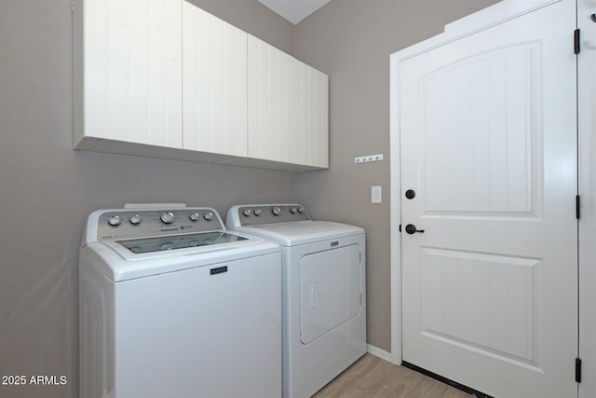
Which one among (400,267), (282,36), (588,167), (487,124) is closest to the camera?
(588,167)

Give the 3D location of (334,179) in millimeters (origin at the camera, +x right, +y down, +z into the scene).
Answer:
(305, -162, 2217)

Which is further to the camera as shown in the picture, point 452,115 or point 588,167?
point 452,115

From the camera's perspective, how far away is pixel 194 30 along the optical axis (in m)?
1.41

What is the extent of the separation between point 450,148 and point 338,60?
3.87ft

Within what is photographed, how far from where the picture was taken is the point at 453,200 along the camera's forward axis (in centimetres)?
161

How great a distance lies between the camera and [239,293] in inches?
47.8

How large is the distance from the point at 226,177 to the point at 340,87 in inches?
46.1

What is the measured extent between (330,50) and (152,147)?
1.69 meters

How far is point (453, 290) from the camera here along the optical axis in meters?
1.62

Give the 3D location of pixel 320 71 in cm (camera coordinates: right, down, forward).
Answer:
(20, -111, 233)

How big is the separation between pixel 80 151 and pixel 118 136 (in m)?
0.41

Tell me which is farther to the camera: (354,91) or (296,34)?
(296,34)

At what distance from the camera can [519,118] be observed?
1390 mm

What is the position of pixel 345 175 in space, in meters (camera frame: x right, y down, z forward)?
(0.38, -0.19, 2.15)

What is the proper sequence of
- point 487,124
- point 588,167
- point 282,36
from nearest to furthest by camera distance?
1. point 588,167
2. point 487,124
3. point 282,36

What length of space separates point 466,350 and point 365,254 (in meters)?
0.80

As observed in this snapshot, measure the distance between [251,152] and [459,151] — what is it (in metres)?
1.25

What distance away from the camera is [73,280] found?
138 centimetres

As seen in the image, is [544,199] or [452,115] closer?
[544,199]

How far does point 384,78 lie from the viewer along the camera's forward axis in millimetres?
1922

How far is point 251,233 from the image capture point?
5.36 ft

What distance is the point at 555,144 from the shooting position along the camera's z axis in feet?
4.24
